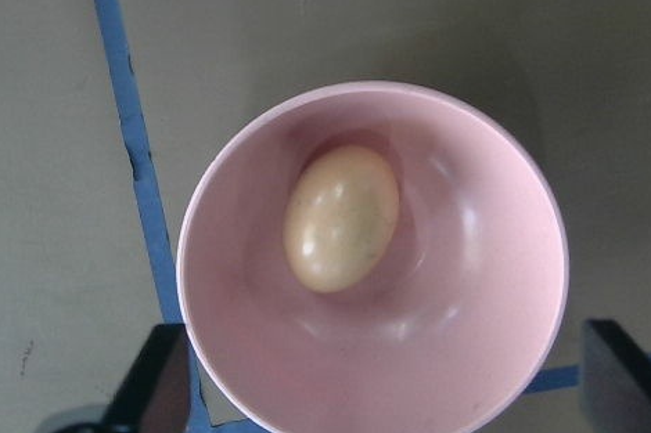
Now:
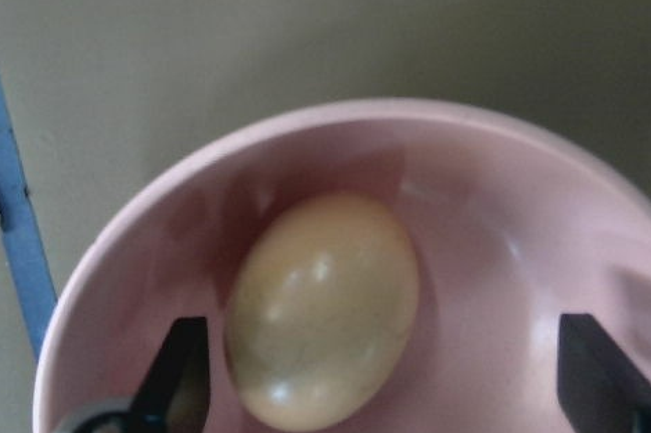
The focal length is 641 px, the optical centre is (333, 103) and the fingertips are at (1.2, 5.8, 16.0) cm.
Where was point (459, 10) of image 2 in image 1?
[419, 37]
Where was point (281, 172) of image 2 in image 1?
[312, 133]
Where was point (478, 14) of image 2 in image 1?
[431, 39]
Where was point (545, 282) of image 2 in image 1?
[473, 201]
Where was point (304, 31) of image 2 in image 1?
[324, 51]
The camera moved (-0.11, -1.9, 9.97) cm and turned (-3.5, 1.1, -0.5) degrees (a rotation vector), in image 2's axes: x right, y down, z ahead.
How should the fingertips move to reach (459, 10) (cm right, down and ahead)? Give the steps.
Match in image 1: (419, 37)
Lens distortion: small
Corrected for the turn = (419, 37) rotated by (3.5, -1.1, 0.5) degrees = (408, -2)
Disparity in x = 408 - 459 = -51 px
Pixels from centre = 408 - 333 = 75 px
Depth = (focal length · move right - pixels from centre · move ahead) / disparity = (641 · (-0.11) - 75 · 9.97) / (-51) = (-70.51 - 747.75) / (-51) = -818.26 / (-51) = 16.0 cm
Right of the camera = (x - centre x) · depth / focal length = (459 - 333) · 16.0 / 641 = 3.1 cm
Down from the camera = (y - centre y) · depth / focal length = (10 - 103) · 16.0 / 641 = -2.3 cm
From the fingertips = (right, down, depth) - fingertips = (3.1, -2.3, 16.0) - (1.2, 5.8, 16.0) = (1.9, -8.1, 0.0) cm
Would the fingertips close on that exact spot? no
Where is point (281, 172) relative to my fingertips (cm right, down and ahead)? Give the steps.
Match in image 1: (312, 133)
Lens distortion: small
Corrected for the turn = (312, 133) rotated by (3.5, -1.1, 0.5) degrees = (300, 94)
Disparity in y = 94 - 172 = -78 px
Pixels from centre = 94 - 103 = -9 px
Depth = (focal length · move down - pixels from centre · move ahead) / disparity = (641 · (-1.9) - (-9) · 9.97) / (-78) = (-1217.9 - (-89.73)) / (-78) = -1128.17 / (-78) = 14.5 cm
Right of the camera = (x - centre x) · depth / focal length = (281 - 333) · 14.5 / 641 = -1.2 cm
Down from the camera = (y - centre y) · depth / focal length = (172 - 103) · 14.5 / 641 = 1.6 cm
From the fingertips = (right, down, depth) - fingertips = (-1.2, 1.6, 14.5) - (1.2, 5.8, 16.0) = (-2.4, -4.2, -1.5) cm
Would the fingertips close on that exact spot? no
